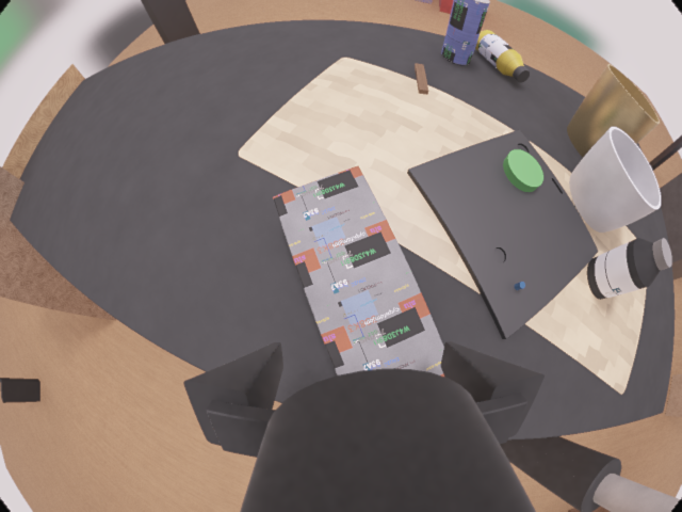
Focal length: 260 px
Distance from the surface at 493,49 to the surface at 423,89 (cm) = 19.6
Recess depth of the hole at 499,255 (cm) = 0.3
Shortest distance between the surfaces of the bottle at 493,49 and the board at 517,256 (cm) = 13.1
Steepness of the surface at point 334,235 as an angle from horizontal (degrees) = 0
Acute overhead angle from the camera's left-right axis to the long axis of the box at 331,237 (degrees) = 68
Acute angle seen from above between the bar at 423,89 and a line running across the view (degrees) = 84
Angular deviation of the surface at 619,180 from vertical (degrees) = 1
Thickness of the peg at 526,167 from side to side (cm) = 5.2
